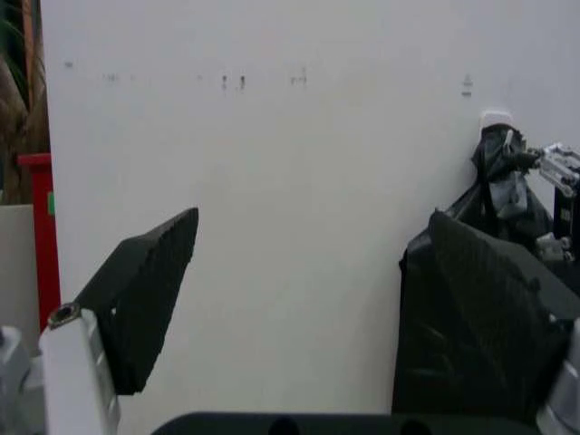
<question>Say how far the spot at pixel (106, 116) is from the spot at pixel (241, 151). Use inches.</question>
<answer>Around 9.1 in.</answer>
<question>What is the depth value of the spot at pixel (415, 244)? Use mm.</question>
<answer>Around 473 mm.</answer>
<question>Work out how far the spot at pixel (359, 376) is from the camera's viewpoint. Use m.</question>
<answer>Around 0.533 m.</answer>
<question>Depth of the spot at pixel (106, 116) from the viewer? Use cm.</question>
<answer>Around 49.1 cm.</answer>
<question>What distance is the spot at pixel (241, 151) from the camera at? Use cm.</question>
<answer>Around 49.7 cm.</answer>
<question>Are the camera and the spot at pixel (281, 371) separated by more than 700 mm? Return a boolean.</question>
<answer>False</answer>
